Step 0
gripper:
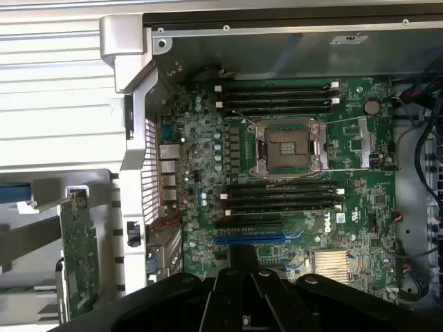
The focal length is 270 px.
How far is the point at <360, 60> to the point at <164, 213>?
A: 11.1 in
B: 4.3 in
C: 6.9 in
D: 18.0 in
A
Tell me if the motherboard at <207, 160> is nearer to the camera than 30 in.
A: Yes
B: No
A
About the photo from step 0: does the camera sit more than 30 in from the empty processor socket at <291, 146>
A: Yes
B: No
B
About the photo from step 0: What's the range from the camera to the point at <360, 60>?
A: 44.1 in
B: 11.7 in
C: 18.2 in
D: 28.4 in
B
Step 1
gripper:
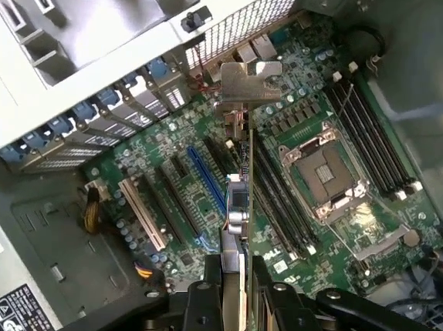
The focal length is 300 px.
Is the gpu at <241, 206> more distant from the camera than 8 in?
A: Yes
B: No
B
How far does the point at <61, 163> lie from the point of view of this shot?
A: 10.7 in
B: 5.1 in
A
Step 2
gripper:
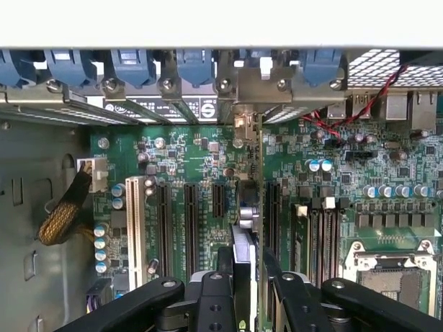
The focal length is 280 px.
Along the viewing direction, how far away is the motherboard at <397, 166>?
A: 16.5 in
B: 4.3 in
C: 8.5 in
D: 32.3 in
C
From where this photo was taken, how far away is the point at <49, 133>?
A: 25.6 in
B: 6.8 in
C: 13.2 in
B
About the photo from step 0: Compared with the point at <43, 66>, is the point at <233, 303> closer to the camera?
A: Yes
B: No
A
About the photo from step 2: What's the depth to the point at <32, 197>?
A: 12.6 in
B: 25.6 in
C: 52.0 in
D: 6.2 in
D
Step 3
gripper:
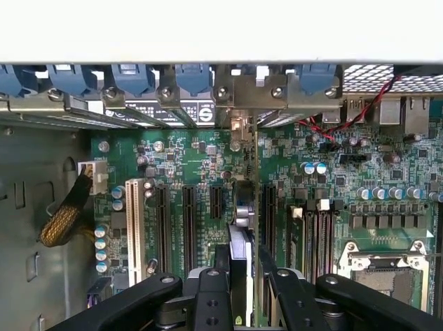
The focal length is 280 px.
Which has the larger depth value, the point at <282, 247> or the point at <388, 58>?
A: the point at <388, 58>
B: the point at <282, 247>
B
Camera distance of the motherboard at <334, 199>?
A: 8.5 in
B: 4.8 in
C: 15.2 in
A
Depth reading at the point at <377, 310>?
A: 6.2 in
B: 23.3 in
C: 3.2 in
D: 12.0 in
C
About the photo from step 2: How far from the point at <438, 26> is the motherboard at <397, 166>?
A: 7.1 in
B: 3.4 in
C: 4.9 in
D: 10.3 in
A
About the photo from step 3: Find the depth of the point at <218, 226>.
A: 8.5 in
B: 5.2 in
A
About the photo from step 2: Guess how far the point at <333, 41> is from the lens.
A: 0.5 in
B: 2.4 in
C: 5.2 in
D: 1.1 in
B
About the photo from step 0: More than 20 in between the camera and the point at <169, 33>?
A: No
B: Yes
A
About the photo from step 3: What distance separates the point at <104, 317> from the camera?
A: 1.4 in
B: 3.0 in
B
